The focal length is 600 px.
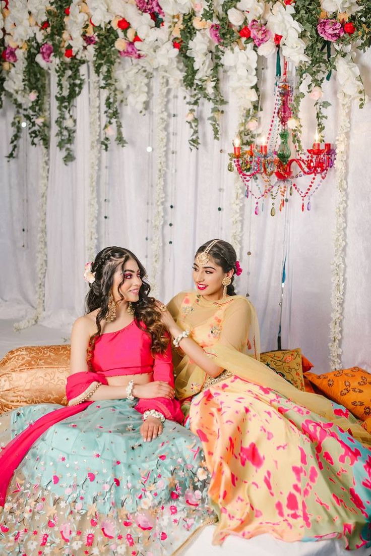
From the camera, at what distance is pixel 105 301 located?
3064 mm

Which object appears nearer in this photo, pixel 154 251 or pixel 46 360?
pixel 46 360

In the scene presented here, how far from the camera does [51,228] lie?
20.7 ft

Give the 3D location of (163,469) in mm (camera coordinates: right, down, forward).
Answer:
(-89, 777, 2443)

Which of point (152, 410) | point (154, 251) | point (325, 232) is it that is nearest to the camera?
point (152, 410)

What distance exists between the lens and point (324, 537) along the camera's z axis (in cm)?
228

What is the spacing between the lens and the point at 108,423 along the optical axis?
8.63ft

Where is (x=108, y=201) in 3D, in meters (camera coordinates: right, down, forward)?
(-0.76, -0.76, 5.99)

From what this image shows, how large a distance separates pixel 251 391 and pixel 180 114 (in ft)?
11.0

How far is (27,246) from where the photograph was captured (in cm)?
669

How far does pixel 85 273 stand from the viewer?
3.10 meters

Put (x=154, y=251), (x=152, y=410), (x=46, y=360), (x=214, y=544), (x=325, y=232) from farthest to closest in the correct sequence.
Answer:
(x=154, y=251), (x=325, y=232), (x=46, y=360), (x=152, y=410), (x=214, y=544)

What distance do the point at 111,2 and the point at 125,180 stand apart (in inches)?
62.5

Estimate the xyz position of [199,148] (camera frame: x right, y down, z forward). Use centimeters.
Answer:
(12, -114, 531)

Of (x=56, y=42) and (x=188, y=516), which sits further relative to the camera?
(x=56, y=42)

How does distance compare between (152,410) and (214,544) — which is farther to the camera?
(152,410)

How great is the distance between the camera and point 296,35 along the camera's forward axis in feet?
13.9

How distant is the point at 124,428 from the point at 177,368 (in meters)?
0.69

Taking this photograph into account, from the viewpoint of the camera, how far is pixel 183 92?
17.6 feet

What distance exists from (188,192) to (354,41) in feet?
6.13

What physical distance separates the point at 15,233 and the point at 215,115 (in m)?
2.90

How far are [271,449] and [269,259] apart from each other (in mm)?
2566

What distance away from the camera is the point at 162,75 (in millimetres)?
5348
